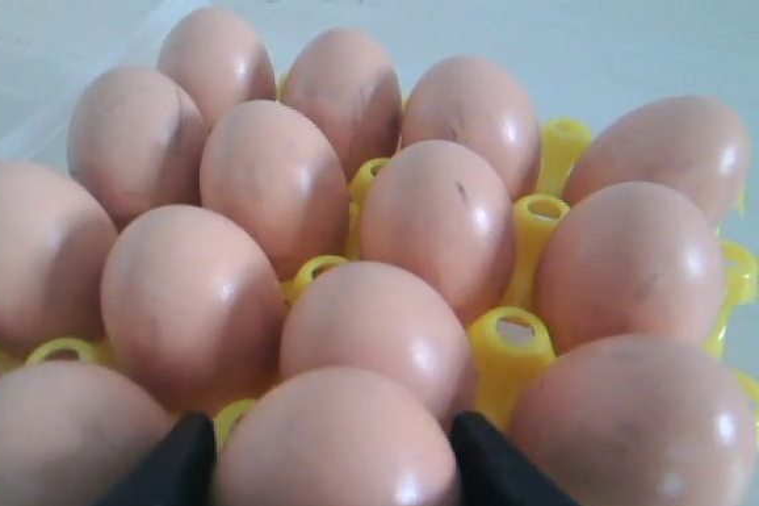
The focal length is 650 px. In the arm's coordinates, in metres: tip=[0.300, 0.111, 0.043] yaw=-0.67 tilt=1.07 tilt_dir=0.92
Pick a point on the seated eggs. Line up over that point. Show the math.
Seated eggs: pixel (370, 329)
Spot straight below the gripper: (334, 459)
Error right in the image ≈ 0.008 m
Error up in the image ≈ 0.018 m
Image right, in the arm's axes = (cos(yaw), sin(yaw)) = (cos(-0.67), sin(-0.67)) = (0.784, -0.621)
Image up, in the arm's axes = (-sin(yaw), cos(yaw)) = (0.621, 0.784)
Move = error right * image right + error up * image up = 0.008 * (0.784, -0.621) + 0.018 * (0.621, 0.784) = (0.017, 0.009) m
New position = tip + move = (0.300, 0.111) + (0.017, 0.009) = (0.317, 0.120) m
Distance to move = sqrt(0.017^2 + 0.009^2) = 0.019 m
Lined up before moving (within 0.02 m)? 0.019 < 0.02, so yes
